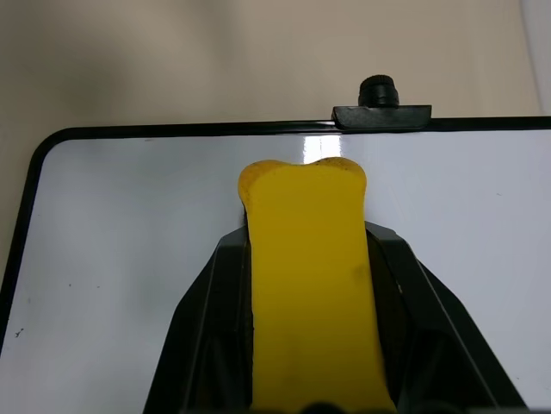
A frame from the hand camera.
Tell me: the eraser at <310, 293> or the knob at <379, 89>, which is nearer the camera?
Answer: the eraser
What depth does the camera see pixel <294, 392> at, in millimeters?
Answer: 70 millimeters
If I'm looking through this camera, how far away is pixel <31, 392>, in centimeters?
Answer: 9.9 centimeters
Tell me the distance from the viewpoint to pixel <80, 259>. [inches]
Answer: 4.3 inches
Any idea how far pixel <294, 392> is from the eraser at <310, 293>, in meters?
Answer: 0.020 meters
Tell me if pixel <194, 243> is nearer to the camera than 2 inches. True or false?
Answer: false
